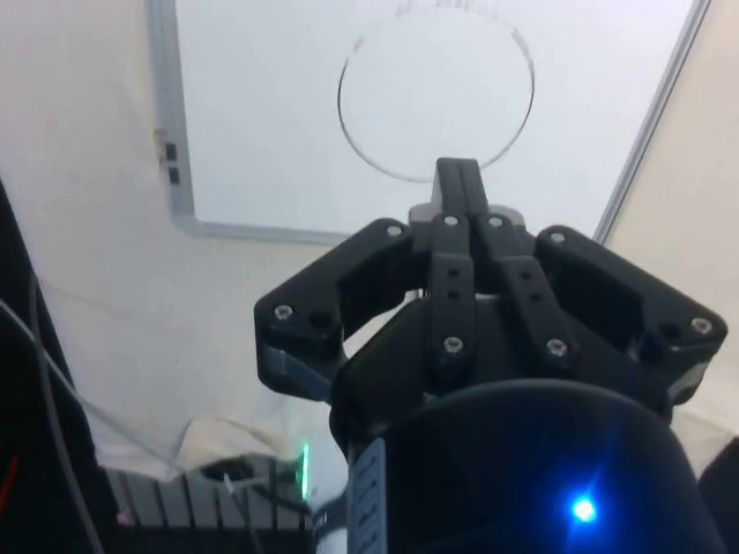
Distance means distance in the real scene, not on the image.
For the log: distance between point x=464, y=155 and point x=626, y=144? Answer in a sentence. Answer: The distance from point x=464, y=155 to point x=626, y=144 is 13.2 centimetres.
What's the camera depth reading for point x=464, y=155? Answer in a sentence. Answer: Seen from the camera, point x=464, y=155 lies at a depth of 58.2 centimetres.
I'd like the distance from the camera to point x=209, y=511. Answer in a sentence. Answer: As far as I can tell, point x=209, y=511 is 102.2 centimetres from the camera.
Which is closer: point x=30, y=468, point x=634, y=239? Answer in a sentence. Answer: Between point x=634, y=239 and point x=30, y=468, the nearer to the camera turns out to be point x=634, y=239.
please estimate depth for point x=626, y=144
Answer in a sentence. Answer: From where the picture was taken, point x=626, y=144 is about 58.1 centimetres away.
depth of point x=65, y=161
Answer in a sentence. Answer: Point x=65, y=161 is at a depth of 59.8 centimetres.
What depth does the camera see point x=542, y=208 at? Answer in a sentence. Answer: The z-distance from the camera to point x=542, y=208 is 62.7 centimetres.
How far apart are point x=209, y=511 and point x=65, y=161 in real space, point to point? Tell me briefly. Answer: Straight-line distance, point x=209, y=511 to point x=65, y=161: 60.5 centimetres.
